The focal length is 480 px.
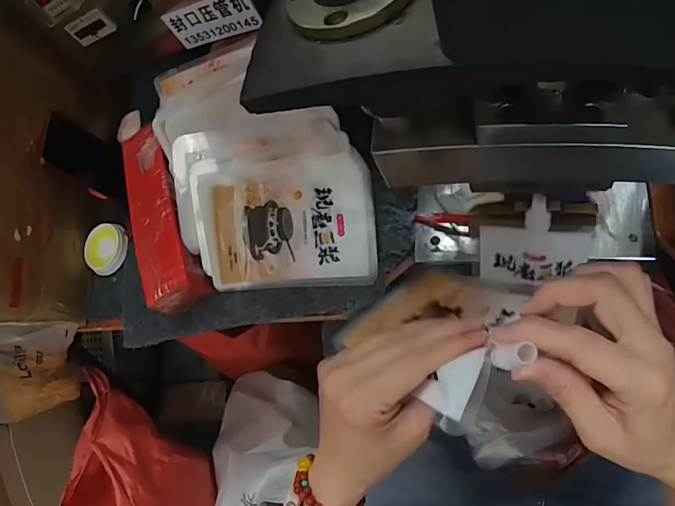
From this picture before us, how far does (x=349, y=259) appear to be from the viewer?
0.439 m

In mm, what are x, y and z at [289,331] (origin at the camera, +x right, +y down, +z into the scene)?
(-84, 132, 811)

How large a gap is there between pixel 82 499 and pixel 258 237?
0.523m

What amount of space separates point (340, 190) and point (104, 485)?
0.618m

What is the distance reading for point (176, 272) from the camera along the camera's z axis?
1.479ft

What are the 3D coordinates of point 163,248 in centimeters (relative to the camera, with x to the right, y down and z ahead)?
(-18.0, -1.0, 46.9)

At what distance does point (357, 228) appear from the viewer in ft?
1.424

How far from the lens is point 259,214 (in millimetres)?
464

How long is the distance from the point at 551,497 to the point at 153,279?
1.649 ft

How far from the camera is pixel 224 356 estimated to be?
706 millimetres

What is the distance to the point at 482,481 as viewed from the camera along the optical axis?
0.486 meters

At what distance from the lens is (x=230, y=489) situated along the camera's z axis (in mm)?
582

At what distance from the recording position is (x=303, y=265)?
0.456 metres

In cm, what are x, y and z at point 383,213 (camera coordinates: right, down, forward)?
(4.3, -3.7, 45.4)

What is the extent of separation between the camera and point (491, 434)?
527 millimetres
